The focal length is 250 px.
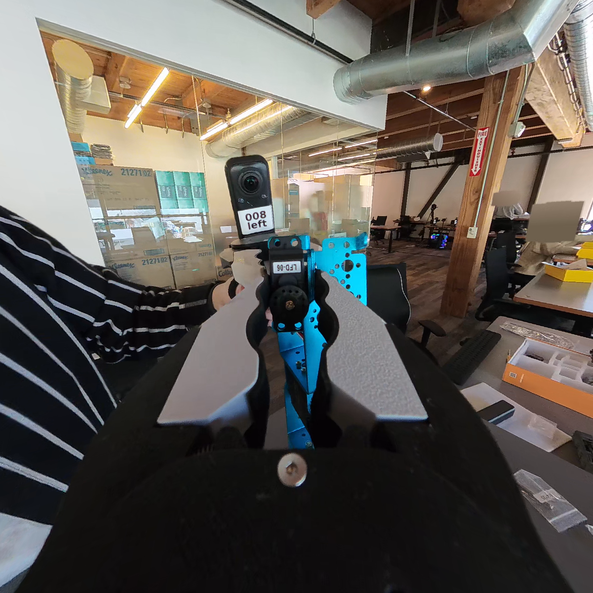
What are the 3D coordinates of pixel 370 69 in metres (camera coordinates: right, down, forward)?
(0.744, -2.279, 2.503)

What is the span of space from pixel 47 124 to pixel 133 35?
843mm

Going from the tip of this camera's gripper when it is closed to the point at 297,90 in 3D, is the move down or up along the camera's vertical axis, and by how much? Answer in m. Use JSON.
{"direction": "up", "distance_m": 2.092}

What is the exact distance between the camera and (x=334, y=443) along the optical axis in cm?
15.6

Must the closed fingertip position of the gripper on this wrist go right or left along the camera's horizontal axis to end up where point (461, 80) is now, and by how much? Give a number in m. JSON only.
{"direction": "right", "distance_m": 1.443}

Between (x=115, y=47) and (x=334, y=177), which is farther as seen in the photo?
(x=334, y=177)

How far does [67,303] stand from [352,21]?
4025 mm

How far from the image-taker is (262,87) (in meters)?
2.314

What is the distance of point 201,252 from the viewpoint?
7.840 feet

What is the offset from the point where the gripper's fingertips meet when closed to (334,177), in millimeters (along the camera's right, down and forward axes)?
(505, -1542, 3105)

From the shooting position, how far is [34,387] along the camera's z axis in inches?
10.79

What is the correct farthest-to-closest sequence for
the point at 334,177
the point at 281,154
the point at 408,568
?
1. the point at 281,154
2. the point at 334,177
3. the point at 408,568

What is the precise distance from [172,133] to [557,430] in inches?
242.58

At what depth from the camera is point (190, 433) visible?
0.060 meters

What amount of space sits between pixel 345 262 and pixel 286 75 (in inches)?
123.08

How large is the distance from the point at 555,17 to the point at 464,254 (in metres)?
1.929

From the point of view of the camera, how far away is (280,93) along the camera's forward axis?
2433 millimetres

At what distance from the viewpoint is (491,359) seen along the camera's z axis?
118.1 centimetres

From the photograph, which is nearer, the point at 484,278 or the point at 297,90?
the point at 297,90

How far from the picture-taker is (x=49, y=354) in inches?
11.95

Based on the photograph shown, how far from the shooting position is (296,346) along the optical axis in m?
0.188

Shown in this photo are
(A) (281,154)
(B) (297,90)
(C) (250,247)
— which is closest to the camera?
(C) (250,247)

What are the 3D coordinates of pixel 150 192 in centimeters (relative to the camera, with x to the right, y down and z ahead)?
(-117.7, -83.8, 200.6)

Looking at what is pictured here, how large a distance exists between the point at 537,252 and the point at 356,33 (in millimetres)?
3322

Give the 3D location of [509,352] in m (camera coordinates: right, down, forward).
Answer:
(1.051, 0.278, 1.226)

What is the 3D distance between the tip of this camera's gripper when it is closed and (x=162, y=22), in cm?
265.8
